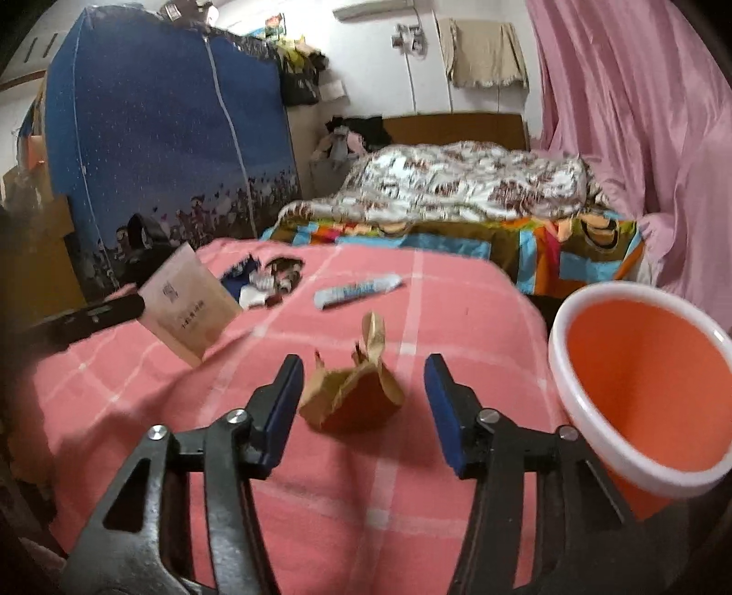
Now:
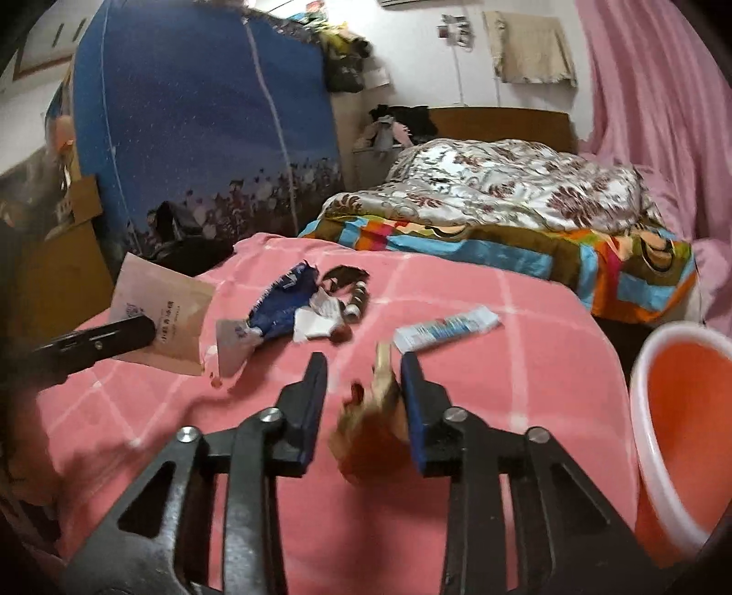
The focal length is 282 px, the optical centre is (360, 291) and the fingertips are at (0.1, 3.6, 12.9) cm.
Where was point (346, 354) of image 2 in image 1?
[275, 314]
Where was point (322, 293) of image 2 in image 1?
[261, 274]
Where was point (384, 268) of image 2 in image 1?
[320, 257]
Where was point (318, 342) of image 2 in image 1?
[257, 309]
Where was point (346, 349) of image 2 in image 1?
[275, 310]
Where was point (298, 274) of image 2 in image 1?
[244, 265]
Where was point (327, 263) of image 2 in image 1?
[271, 257]
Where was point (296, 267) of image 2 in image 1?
[243, 260]
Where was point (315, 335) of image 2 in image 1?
[254, 303]
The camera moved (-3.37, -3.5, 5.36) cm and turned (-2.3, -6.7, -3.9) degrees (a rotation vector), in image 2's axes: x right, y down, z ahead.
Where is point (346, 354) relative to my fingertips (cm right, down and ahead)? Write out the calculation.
Match in image 1: (275, 314)
Lens distortion: small
Corrected for the turn = (275, 314) rotated by (2.3, 6.7, 3.9) degrees = (309, 298)
Parallax in y = 298 - 354 = -56 px
Pixels from centre = 298 - 291 = 7 px
Depth = (focal length * move down - pixels from centre * move ahead) / parallax = (282 * (-3.5) - 7 * 5.36) / (-56) = (-987 - 37.52) / (-56) = -1024.52 / (-56) = 18.3 cm
Right of the camera = (x - centre x) * depth / focal length = (346 - 360) * 18.3 / 282 = -0.9 cm
Down from the camera = (y - centre y) * depth / focal length = (354 - 291) * 18.3 / 282 = 4.1 cm
From the fingertips = (right, down, depth) - fingertips = (-0.9, 4.1, 18.3) - (0.1, 3.6, 12.9) = (-1.0, 0.5, 5.4) cm
Is that point where the fingertips would close? no
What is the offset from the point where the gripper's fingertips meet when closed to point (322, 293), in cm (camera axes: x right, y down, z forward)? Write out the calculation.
Match in image 1: (261, 274)
Lens distortion: small
Corrected for the turn = (261, 274) rotated by (2.3, 6.7, 3.9) degrees = (298, 258)
Parallax in y = 258 - 293 = -35 px
Pixels from centre = 258 - 291 = -33 px
Depth = (focal length * move down - pixels from centre * move ahead) / parallax = (282 * (-3.5) - (-33) * 5.36) / (-35) = (-987 - (-176.88)) / (-35) = -810.12 / (-35) = 23.1 cm
Right of the camera = (x - centre x) * depth / focal length = (322 - 360) * 23.1 / 282 = -3.1 cm
Down from the camera = (y - centre y) * depth / focal length = (293 - 291) * 23.1 / 282 = 0.2 cm
From the fingertips = (right, down, depth) - fingertips = (-3.1, 0.2, 23.1) - (0.1, 3.6, 12.9) = (-3.2, -3.4, 10.2) cm
Is that point where the fingertips would close? no
